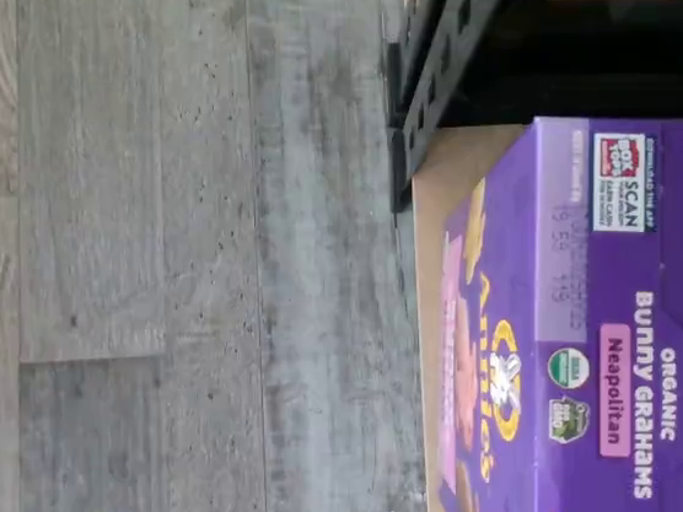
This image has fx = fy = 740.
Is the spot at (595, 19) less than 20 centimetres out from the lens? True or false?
False.

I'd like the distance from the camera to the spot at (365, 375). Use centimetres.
45.0

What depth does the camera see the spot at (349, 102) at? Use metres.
0.471

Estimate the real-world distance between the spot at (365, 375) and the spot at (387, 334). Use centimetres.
2.8

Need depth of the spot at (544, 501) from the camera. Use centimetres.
17.8

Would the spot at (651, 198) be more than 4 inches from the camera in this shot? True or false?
True.

